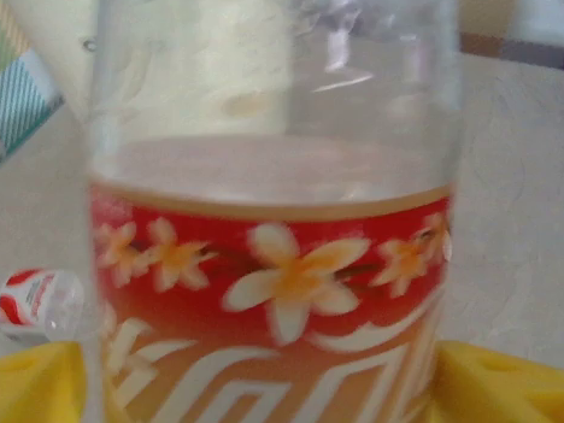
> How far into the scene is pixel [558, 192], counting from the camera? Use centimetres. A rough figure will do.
about 51 cm
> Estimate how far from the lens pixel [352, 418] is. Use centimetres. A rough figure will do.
about 7 cm
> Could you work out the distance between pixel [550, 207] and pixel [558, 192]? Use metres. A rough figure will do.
about 0.03 m
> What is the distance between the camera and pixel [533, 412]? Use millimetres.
about 68 mm
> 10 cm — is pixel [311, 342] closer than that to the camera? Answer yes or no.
yes
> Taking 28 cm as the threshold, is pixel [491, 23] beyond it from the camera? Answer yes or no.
yes
